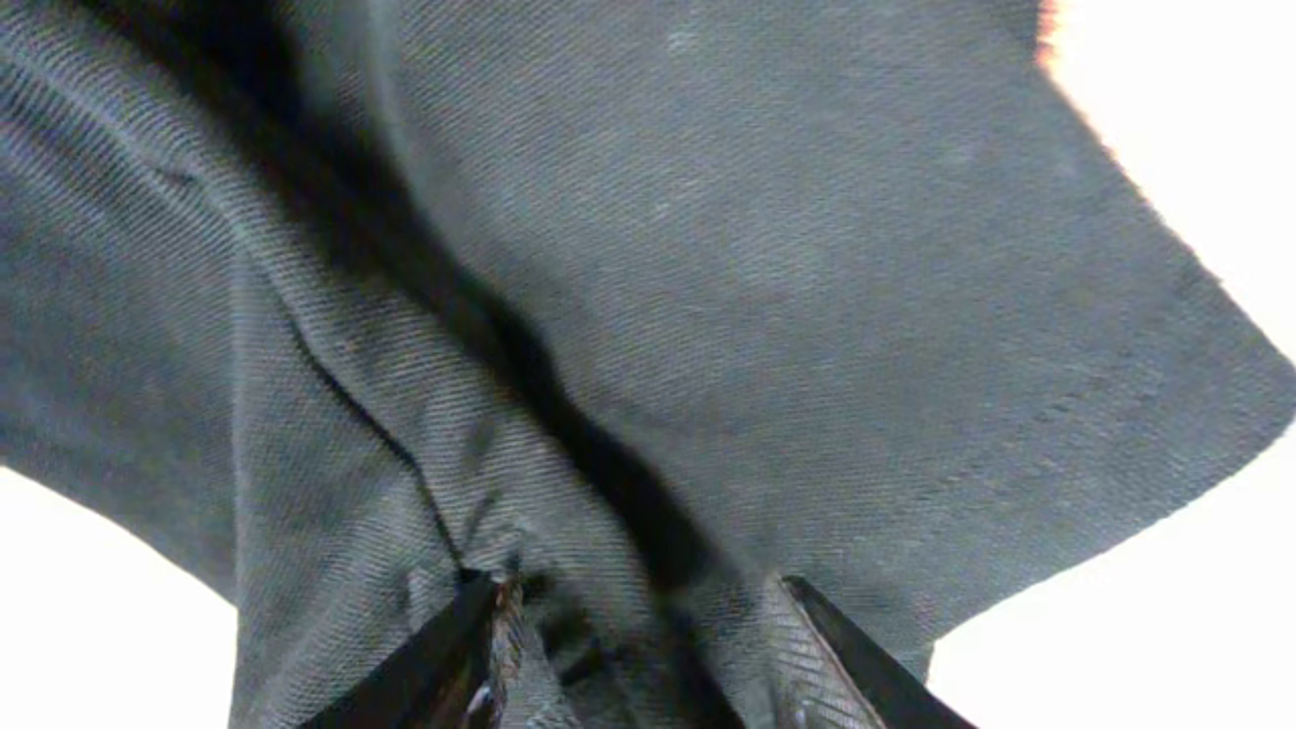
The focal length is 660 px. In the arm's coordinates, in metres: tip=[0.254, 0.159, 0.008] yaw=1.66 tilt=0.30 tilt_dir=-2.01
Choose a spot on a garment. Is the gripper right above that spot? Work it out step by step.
Garment: at (766, 219)
Going straight down, the gripper lands at: (648, 586)
Gap right in the picture ≈ 0.014 m
Gap up in the picture ≈ 0.053 m
Picture right, in the arm's axes = (cos(yaw), sin(yaw)) = (cos(1.66), sin(1.66)) = (-0.089, 0.996)
Picture up, in the arm's axes = (-sin(yaw), cos(yaw)) = (-0.996, -0.089)
Move = gap right × picture right + gap up × picture up = 0.014 × (-0.089, 0.996) + 0.053 × (-0.996, -0.089) = (-0.054, 0.009) m
New position = tip + move = (0.254, 0.159) + (-0.054, 0.009) = (0.200, 0.168) m
Length of the move = √((-0.054)² + 0.009²) = 0.055 m
Lined up (within 0.02 m)? 0.055 ≥ 0.02, so no
